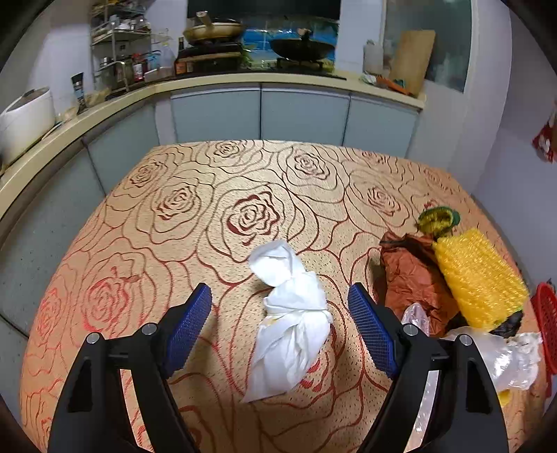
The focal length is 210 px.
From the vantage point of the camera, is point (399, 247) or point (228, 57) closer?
point (399, 247)

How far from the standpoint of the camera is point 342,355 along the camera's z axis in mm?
129

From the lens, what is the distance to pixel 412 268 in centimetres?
13.4

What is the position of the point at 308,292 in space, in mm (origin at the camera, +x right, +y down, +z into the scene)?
(18, 37, 126)

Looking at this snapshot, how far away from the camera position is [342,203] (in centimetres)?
24.9

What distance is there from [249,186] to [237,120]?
64.7cm

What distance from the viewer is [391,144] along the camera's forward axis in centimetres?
87.7

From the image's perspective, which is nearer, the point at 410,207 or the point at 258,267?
the point at 258,267

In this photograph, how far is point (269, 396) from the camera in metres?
0.104

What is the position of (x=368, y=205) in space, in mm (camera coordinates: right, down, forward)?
(111, -32, 249)

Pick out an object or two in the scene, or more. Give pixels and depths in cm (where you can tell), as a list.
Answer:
- green net (437, 220)
- rose-patterned table (195, 216): 22.2 cm
- crumpled white tissue (292, 314): 12.0 cm
- yellow foam net (480, 279)

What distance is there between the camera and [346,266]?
0.184m

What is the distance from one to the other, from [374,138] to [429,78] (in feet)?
1.473

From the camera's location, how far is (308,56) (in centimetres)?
76.0

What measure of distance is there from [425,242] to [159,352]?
0.579 feet

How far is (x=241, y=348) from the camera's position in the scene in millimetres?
131

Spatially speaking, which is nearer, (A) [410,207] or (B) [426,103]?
(A) [410,207]

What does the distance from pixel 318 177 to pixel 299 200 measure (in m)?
0.065
